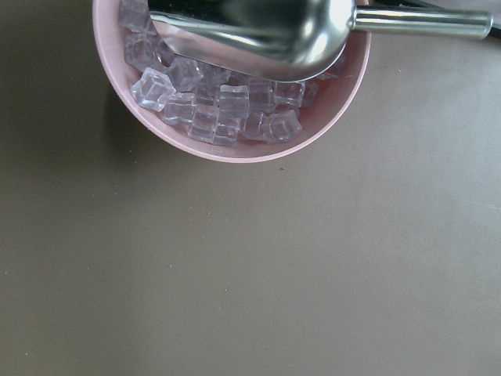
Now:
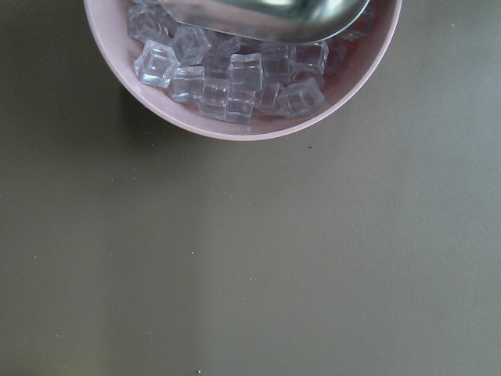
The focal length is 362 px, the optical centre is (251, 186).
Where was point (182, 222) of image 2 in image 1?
[161, 236]
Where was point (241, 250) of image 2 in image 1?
[217, 263]
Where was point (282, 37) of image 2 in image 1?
[268, 74]
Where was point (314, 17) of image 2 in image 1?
[298, 61]
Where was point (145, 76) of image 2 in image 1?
[143, 100]
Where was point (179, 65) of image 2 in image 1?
[175, 92]
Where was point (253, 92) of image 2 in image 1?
[238, 119]
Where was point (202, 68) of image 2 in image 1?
[192, 95]
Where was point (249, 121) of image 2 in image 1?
[233, 144]
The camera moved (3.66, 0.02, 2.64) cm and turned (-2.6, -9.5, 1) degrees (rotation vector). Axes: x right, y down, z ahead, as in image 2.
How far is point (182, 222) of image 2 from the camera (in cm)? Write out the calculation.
In image 1: (161, 236)
Lens distortion: small
With the camera's turn undone = (161, 236) rotated by (2.6, 9.5, -1) degrees = (224, 219)
Shift in x = 224 - 182 = 42 px
Pixels from centre = 224 - 251 = -27 px
Depth = (focal length × move right - pixels from centre × move ahead) / shift = (362 × 3.66 - (-27) × 2.64) / 42 = (1324.92 - (-71.28)) / 42 = 1396.2 / 42 = 33.2 cm
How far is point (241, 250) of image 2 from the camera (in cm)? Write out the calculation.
In image 1: (217, 263)
Lens distortion: small
With the camera's turn undone = (217, 263) rotated by (2.6, 9.5, -1) degrees = (278, 246)
Shift in x = 278 - 241 = 37 px
Pixels from centre = 278 - 251 = 27 px
Depth = (focal length × move right - pixels from centre × move ahead) / shift = (362 × 3.66 - 27 × 2.64) / 37 = (1324.92 - 71.28) / 37 = 1253.64 / 37 = 33.9 cm
